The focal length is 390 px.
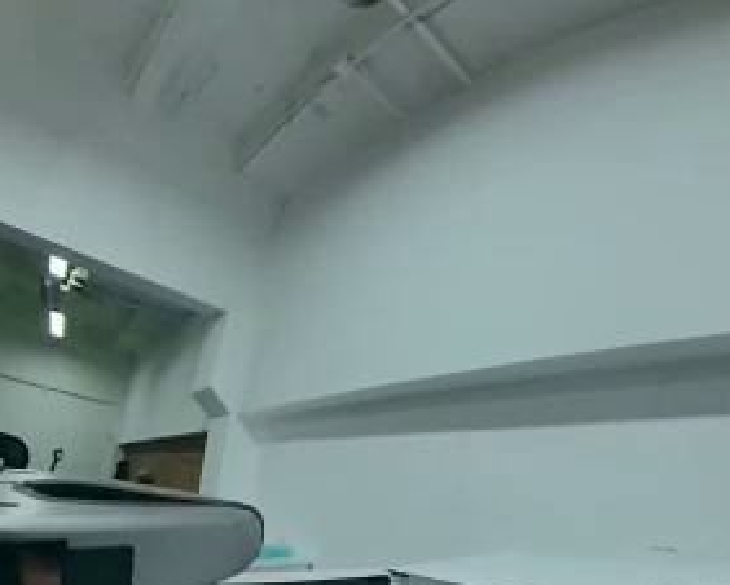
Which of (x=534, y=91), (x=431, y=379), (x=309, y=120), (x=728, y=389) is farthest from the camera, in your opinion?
(x=309, y=120)

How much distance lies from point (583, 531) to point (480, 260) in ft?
2.816

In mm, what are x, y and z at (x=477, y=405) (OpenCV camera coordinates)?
(340, 340, 1145)

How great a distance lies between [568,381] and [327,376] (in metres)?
0.961

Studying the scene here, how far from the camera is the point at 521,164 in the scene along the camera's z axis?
1.288 meters

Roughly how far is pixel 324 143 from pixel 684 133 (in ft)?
6.257

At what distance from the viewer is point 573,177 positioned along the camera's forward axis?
1.093m

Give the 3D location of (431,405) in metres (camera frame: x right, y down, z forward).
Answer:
(0.216, 0.379, 1.299)

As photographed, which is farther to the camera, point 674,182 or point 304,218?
point 304,218

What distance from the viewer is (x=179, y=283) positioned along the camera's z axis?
7.629 feet

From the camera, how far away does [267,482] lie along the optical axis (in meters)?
1.958

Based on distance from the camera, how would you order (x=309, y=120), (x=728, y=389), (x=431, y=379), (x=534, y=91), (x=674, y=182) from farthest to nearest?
(x=309, y=120) > (x=534, y=91) > (x=431, y=379) > (x=674, y=182) > (x=728, y=389)

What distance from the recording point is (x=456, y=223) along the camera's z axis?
1.386 meters

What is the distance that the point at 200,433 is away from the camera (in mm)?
2633

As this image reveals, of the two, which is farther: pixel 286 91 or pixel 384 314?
pixel 286 91

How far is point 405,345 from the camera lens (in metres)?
1.307

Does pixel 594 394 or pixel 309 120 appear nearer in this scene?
pixel 594 394

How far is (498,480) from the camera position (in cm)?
96.8

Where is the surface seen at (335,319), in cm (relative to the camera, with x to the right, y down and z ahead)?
(-12.6, 11.2, 172.3)

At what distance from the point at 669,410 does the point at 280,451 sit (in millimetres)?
1800

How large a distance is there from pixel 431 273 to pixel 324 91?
1270 millimetres

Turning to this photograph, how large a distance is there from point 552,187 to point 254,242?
200.0 centimetres

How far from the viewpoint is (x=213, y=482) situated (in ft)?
6.768
